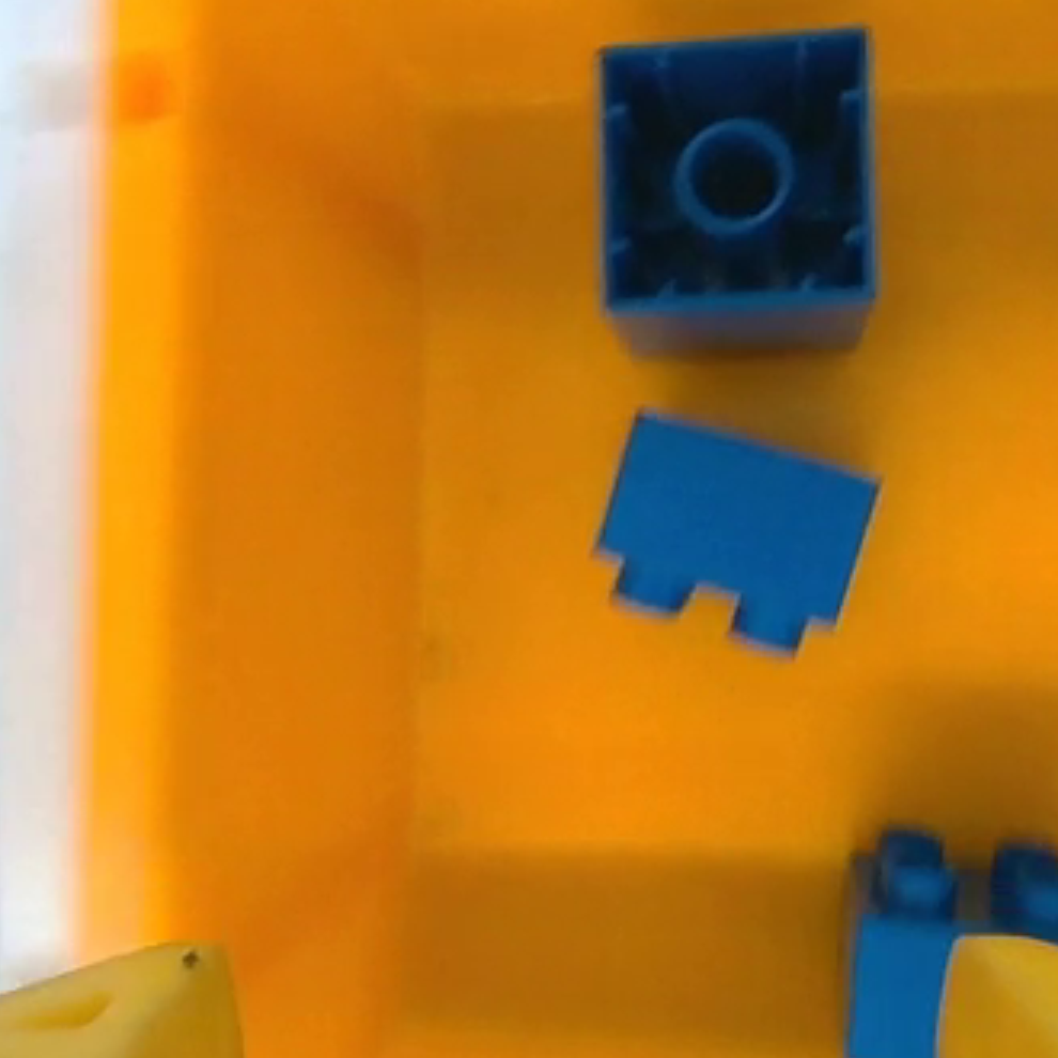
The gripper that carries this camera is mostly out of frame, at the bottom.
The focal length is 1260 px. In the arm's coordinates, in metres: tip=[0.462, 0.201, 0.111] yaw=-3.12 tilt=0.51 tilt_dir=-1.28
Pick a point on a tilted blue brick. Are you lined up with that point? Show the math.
Tilted blue brick: at (732, 530)
Going straight down, the gripper lands at: (679, 790)
Offset right in the picture ~ 0.010 m
Offset up in the picture ~ 0.037 m
Picture right, in the arm's axes = (cos(yaw), sin(yaw)) = (cos(-3.12), sin(-3.12)) = (-1.000, -0.022)
Picture up, in the arm's axes = (-sin(yaw), cos(yaw)) = (0.022, -1.000)
Move = offset right * picture right + offset up * picture up = 0.010 * (-1.000, -0.022) + 0.037 * (0.022, -1.000) = (-0.009, -0.037) m
Goal = tip + move = (0.462, 0.201) + (-0.009, -0.037) = (0.453, 0.164) m
Length of the move = sqrt((-0.009)**2 + (-0.037)**2) = 0.038 m
Lined up (within 0.02 m)? 0.038 >= 0.02, so no
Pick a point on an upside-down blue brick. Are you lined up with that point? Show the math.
Upside-down blue brick: at (732, 181)
Going straight down, the gripper lands at: (679, 790)
Offset right in the picture ~ 0.011 m
Offset up in the picture ~ 0.080 m
Picture right, in the arm's axes = (cos(yaw), sin(yaw)) = (cos(-3.12), sin(-3.12)) = (-1.000, -0.022)
Picture up, in the arm's axes = (-sin(yaw), cos(yaw)) = (0.022, -1.000)
Move = offset right * picture right + offset up * picture up = 0.011 * (-1.000, -0.022) + 0.080 * (0.022, -1.000) = (-0.009, -0.080) m
Goal = tip + move = (0.462, 0.201) + (-0.009, -0.080) = (0.453, 0.121) m
Length of the move = sqrt((-0.009)**2 + (-0.080)**2) = 0.081 m
Lined up (within 0.02 m)? 0.081 >= 0.02, so no
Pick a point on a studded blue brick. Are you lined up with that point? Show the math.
Studded blue brick: at (899, 979)
Going straight down, the gripper lands at: (679, 790)
Offset right in the picture ~ 0.029 m
Offset up in the picture ~ -0.018 m
Picture right, in the arm's axes = (cos(yaw), sin(yaw)) = (cos(-3.12), sin(-3.12)) = (-1.000, -0.022)
Picture up, in the arm's axes = (-sin(yaw), cos(yaw)) = (0.022, -1.000)
Move = offset right * picture right + offset up * picture up = 0.029 * (-1.000, -0.022) + (-0.018) * (0.022, -1.000) = (-0.029, 0.017) m
Goal = tip + move = (0.462, 0.201) + (-0.029, 0.017) = (0.433, 0.218) m
Length of the move = sqrt((-0.029)**2 + 0.017**2) = 0.034 m
Lined up (within 0.02 m)? 0.034 >= 0.02, so no
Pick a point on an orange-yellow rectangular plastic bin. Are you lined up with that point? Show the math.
Orange-yellow rectangular plastic bin: at (296, 405)
Going straight down, the gripper lands at: (679, 790)
Offset right in the picture ~ -0.040 m
Offset up in the picture ~ 0.052 m
Picture right, in the arm's axes = (cos(yaw), sin(yaw)) = (cos(-3.12), sin(-3.12)) = (-1.000, -0.022)
Picture up, in the arm's axes = (-sin(yaw), cos(yaw)) = (0.022, -1.000)
Move = offset right * picture right + offset up * picture up = -0.040 * (-1.000, -0.022) + 0.052 * (0.022, -1.000) = (0.041, -0.051) m
Goal = tip + move = (0.462, 0.201) + (0.041, -0.051) = (0.503, 0.150) m
Length of the move = sqrt(0.041**2 + (-0.051)**2) = 0.065 m
Lined up (within 0.02 m)? 0.065 >= 0.02, so no
